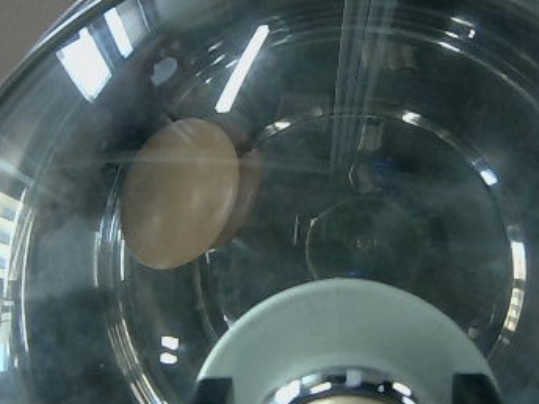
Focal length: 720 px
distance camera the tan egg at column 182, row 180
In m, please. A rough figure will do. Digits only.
0.25
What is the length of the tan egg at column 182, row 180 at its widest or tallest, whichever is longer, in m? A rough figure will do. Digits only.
0.06
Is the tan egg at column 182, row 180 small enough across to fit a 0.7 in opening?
nope
